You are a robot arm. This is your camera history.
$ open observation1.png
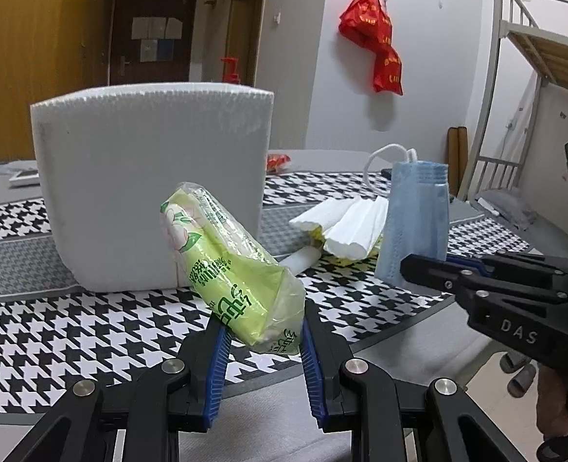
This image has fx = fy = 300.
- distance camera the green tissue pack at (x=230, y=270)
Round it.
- 10 cm
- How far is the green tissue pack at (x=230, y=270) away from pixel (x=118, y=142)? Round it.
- 12 cm
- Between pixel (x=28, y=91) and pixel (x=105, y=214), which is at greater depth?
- pixel (x=28, y=91)
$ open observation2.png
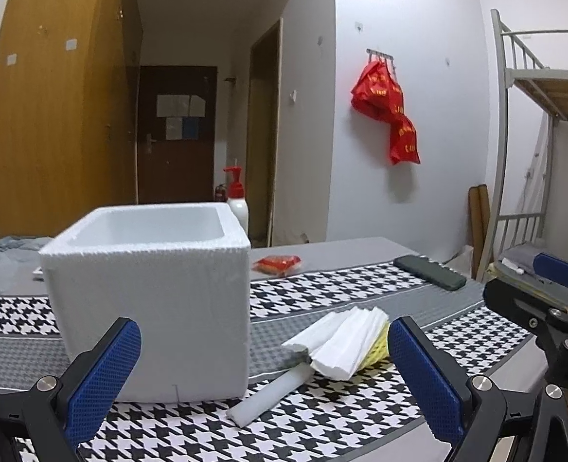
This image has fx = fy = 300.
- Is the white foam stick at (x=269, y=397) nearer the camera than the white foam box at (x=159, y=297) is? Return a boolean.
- false
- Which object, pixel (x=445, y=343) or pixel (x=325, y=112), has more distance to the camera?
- pixel (x=325, y=112)
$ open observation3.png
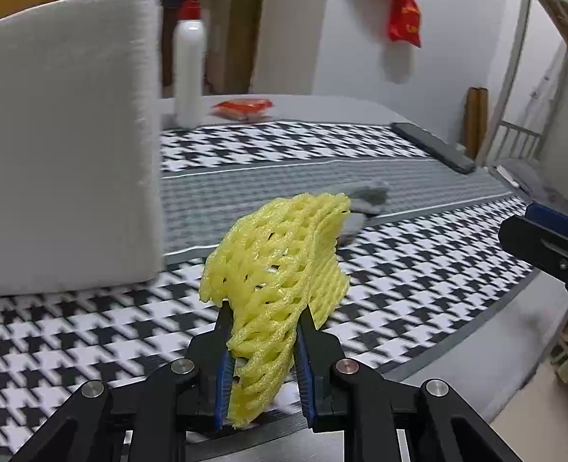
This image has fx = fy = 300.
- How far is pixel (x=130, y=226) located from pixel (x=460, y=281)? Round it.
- 23 cm
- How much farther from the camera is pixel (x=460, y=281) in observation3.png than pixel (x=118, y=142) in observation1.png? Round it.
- 5 cm
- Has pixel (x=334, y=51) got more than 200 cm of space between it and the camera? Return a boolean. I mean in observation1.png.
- false
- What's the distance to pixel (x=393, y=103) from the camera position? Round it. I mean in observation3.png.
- 150 cm
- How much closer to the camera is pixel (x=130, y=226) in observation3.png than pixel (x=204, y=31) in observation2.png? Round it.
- 294 cm
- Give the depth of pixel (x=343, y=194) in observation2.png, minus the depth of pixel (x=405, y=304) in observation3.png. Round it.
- 134 cm
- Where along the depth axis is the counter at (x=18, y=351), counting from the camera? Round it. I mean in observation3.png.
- 11 cm
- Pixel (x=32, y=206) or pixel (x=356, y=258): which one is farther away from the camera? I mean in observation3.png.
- pixel (x=356, y=258)
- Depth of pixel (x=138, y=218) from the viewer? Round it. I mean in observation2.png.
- 32 cm
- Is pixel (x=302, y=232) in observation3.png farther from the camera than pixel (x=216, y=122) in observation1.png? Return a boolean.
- false
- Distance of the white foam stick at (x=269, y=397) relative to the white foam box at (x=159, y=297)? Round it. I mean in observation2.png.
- 14 cm
